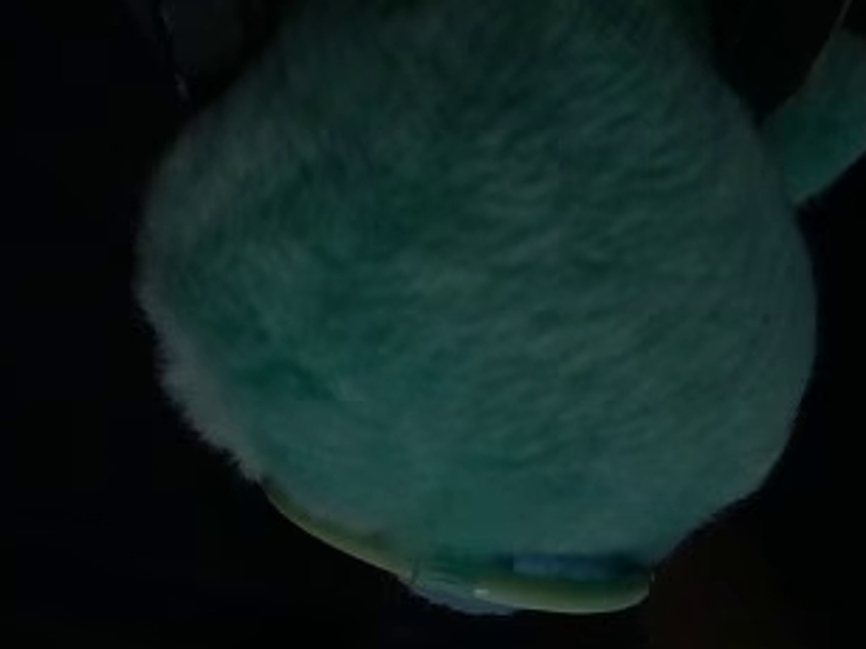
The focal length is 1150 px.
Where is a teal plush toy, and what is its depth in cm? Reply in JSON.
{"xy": [495, 294], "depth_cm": 7.6}
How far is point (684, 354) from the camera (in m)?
0.084
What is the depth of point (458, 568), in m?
0.092
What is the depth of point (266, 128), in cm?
8.2
